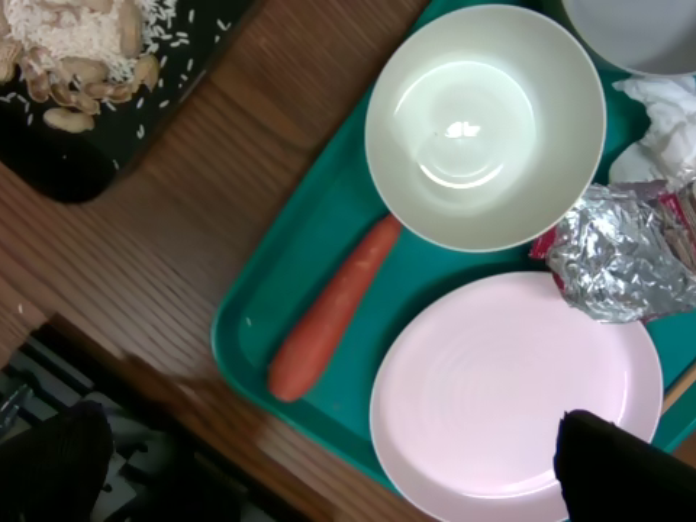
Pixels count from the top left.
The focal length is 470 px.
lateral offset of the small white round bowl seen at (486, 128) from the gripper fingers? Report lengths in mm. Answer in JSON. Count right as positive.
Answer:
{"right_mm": 88}
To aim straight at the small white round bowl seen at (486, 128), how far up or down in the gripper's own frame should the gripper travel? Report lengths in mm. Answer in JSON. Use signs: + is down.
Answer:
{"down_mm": -22}
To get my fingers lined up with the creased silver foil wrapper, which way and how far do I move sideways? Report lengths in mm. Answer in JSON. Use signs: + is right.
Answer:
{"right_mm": 159}
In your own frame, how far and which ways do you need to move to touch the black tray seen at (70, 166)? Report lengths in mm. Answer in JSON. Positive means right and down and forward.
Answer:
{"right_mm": -158, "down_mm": -1, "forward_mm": 205}
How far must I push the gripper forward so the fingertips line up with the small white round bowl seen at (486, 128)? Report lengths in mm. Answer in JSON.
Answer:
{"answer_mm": 210}
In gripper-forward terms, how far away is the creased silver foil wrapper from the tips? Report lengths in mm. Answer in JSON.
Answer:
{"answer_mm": 152}
